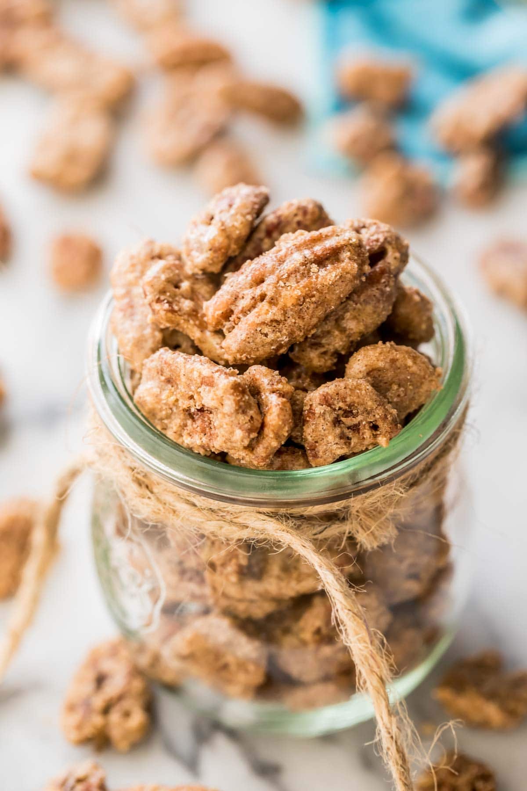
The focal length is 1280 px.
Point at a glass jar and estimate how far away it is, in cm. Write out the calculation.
Location: (273, 594)
Opposite edges: (119, 625), (463, 483)
Size in the image = sqrt((463 - 119)^2 + (625 - 483)^2) = 372 px
Real size ≈ 7.9 cm
Distance from the camera = focal length * real size / size in the image = 1280 * 7.9 / 372 = 27.2 cm
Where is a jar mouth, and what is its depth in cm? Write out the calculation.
Location: (288, 480)
Opposite edges: (117, 439), (465, 401)
Size in the image = sqrt((465 - 117)^2 + (439 - 401)^2) = 350 px
Real size ≈ 6.7 cm
Distance from the camera = focal length * real size / size in the image = 1280 * 6.7 / 350 = 24.5 cm
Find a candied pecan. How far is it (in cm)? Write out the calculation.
Location: (285, 291)
Opposite edges: (224, 342), (359, 239)
Size in the image = sqrt((359 - 224)^2 + (342 - 239)^2) = 170 px
Real size ≈ 3.2 cm
Distance from the camera = focal length * real size / size in the image = 1280 * 3.2 / 170 = 24.1 cm
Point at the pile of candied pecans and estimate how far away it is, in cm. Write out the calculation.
Location: (275, 333)
Opposite edges: (116, 304), (438, 371)
Size in the image = sqrt((438 - 116)^2 + (371 - 304)^2) = 329 px
Real size ≈ 6.3 cm
Distance from the camera = focal length * real size / size in the image = 1280 * 6.3 / 329 = 24.5 cm
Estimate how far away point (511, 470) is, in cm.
35.3
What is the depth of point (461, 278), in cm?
40.0
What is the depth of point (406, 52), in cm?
47.1
